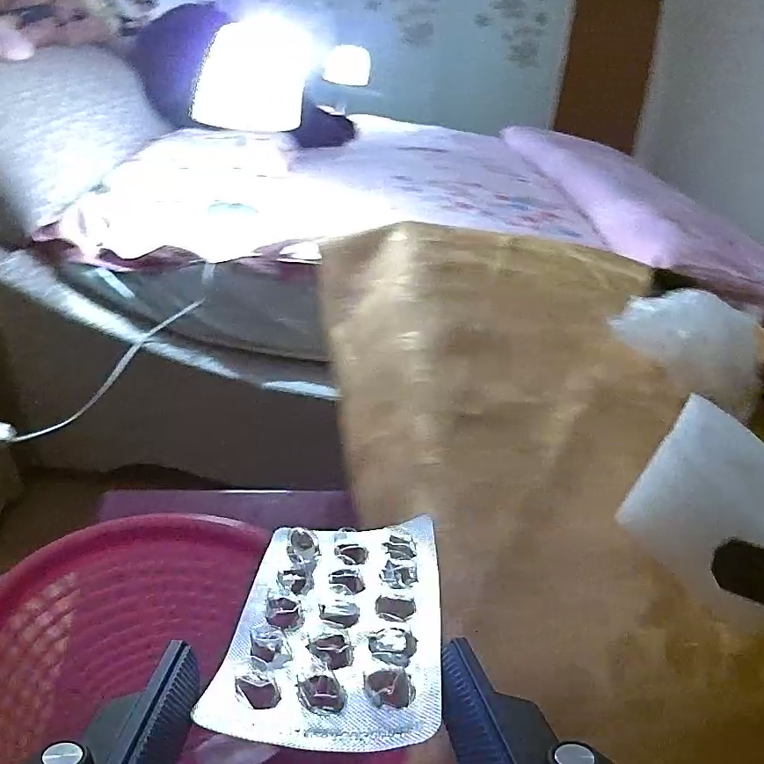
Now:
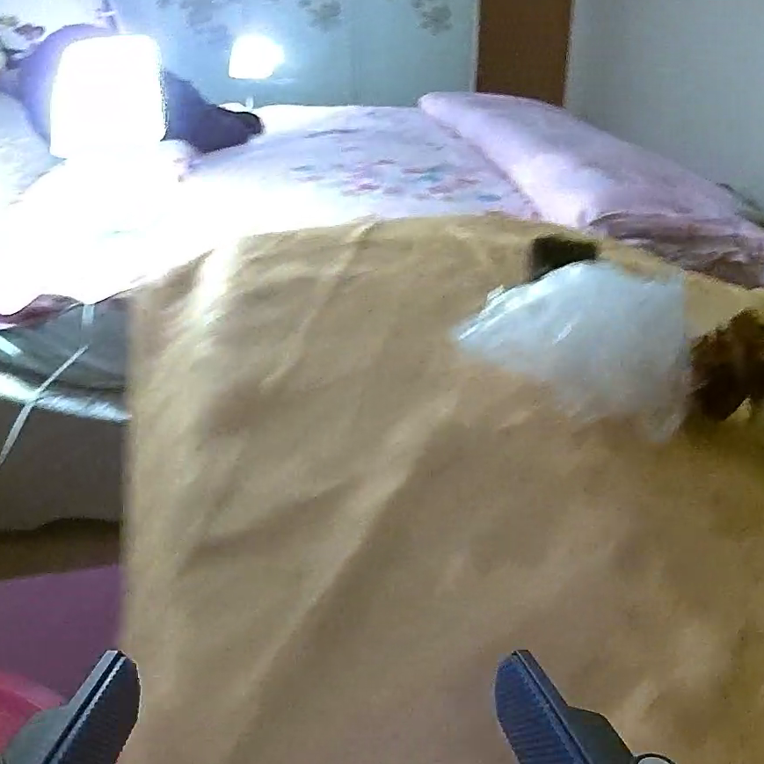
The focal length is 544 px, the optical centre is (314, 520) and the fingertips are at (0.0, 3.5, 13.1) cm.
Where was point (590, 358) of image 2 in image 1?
[696, 354]
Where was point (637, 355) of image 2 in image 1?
[727, 359]
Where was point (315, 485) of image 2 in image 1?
[524, 398]
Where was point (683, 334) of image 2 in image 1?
[755, 354]
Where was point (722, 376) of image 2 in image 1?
out of view
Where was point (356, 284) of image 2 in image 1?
[515, 277]
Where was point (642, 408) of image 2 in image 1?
[727, 397]
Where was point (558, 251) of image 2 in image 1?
[669, 279]
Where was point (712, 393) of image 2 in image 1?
out of view
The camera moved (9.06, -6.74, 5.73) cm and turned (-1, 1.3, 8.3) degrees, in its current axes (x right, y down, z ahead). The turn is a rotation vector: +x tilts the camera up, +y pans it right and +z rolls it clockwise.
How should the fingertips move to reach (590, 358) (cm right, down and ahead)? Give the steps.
Same point in image 1: (696, 354)
Lens distortion: too large to triangulate
Depth ≈ 20.3 cm
Right of the camera ≈ 11.8 cm
Down from the camera ≈ -6.9 cm
Offset = (right, down, depth) − fingertips = (11.8, -6.9, 20.3) − (0.0, 3.5, 13.1) = (11.8, -10.4, 7.2) cm
Between the fingers? no
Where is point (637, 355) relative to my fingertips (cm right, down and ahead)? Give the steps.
Same point in image 1: (727, 359)
Lens distortion: too large to triangulate
Depth ≈ 19.9 cm
Right of the camera ≈ 14.1 cm
Down from the camera ≈ -7.2 cm
Offset = (right, down, depth) − fingertips = (14.1, -7.2, 19.9) − (0.0, 3.5, 13.1) = (14.1, -10.7, 6.8) cm
Between the fingers? no
